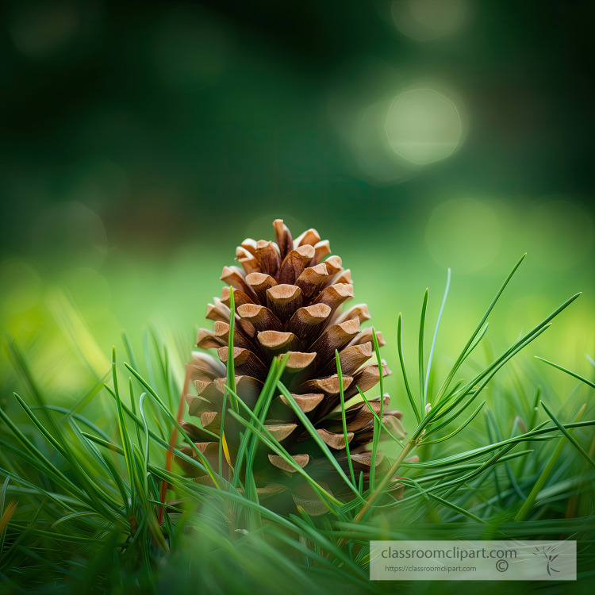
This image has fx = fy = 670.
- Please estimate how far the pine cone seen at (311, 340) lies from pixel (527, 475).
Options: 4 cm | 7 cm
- 7 cm
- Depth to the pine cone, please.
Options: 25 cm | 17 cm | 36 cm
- 17 cm
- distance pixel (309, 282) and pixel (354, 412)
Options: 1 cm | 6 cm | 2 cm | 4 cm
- 4 cm
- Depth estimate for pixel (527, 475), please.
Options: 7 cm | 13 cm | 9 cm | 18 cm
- 18 cm
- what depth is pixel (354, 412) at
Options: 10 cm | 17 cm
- 17 cm
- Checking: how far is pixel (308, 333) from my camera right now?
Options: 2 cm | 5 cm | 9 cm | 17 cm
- 17 cm
